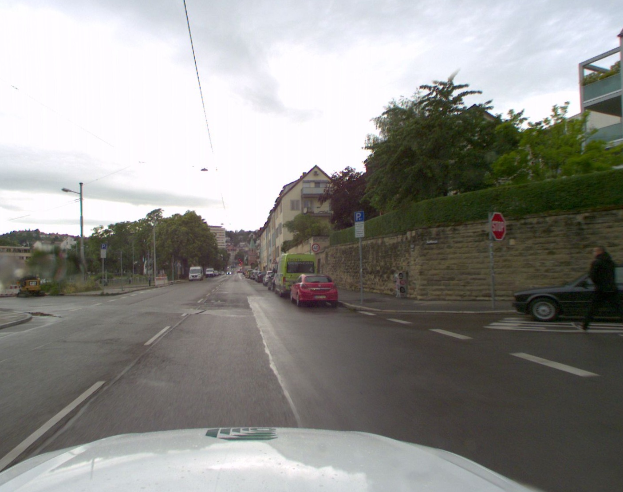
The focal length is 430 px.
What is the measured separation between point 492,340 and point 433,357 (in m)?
2.06

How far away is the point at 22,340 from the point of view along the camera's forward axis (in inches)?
340

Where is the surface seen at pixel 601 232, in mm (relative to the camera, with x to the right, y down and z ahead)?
(8994, -367, 15618)

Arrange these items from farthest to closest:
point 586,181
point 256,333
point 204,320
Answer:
point 586,181 → point 204,320 → point 256,333

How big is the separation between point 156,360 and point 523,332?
23.8 feet

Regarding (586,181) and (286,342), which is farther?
(586,181)

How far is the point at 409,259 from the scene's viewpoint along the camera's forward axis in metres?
19.9

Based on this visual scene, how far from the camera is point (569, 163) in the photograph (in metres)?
17.1

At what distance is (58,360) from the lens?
6.70 metres

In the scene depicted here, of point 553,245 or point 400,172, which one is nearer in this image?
point 553,245

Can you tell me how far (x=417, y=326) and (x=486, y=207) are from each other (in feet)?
27.9

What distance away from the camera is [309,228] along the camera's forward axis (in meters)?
43.4

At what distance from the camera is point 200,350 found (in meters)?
7.83

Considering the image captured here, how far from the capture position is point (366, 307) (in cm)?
1682

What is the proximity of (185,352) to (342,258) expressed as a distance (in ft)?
81.1

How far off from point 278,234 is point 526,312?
218 ft

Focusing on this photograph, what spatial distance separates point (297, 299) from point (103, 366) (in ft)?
40.9

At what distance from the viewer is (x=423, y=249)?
18.4 m

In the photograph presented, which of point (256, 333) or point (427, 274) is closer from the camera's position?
point (256, 333)

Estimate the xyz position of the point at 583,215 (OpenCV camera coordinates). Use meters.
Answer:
(8.61, -0.92, 15.92)

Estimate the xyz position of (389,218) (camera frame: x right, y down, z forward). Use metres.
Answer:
(3.78, -1.32, 23.12)

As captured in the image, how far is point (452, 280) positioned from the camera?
17.9 m

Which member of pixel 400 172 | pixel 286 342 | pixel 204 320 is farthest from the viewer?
pixel 400 172
